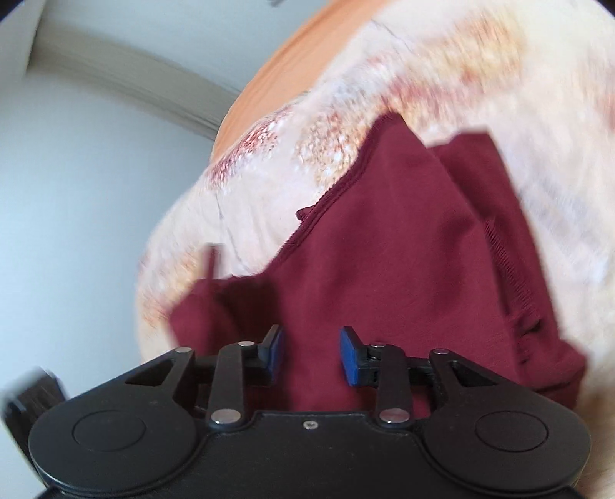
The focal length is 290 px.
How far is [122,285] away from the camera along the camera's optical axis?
1.354 m

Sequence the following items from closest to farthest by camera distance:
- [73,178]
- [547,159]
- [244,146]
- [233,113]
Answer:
[547,159], [244,146], [233,113], [73,178]

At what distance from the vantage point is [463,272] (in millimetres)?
143

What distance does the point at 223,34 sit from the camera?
5.135 ft

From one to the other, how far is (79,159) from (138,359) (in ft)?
4.576

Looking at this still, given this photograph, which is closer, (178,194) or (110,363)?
(110,363)

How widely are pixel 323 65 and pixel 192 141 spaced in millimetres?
1941

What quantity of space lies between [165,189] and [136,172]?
0.856 feet

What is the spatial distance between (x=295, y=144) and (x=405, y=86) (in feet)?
0.492

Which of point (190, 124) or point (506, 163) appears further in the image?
point (190, 124)

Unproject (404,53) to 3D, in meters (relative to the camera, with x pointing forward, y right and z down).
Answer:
(0.238, 0.101, -0.231)

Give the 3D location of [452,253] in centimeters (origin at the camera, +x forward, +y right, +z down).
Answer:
(14.9, 7.9, -0.7)

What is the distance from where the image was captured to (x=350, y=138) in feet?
0.851

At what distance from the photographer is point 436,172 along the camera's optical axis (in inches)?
6.11

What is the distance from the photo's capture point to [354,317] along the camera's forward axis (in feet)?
0.676

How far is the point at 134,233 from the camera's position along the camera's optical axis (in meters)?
1.517

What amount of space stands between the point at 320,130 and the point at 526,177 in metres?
0.227

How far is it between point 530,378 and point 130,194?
2044 millimetres

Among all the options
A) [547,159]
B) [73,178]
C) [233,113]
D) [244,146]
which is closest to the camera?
[547,159]

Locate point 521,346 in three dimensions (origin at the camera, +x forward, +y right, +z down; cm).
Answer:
(11.7, 10.9, 4.3)

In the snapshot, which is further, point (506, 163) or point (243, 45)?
point (243, 45)

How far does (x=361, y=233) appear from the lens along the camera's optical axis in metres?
0.209

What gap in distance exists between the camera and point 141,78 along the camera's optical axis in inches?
64.34
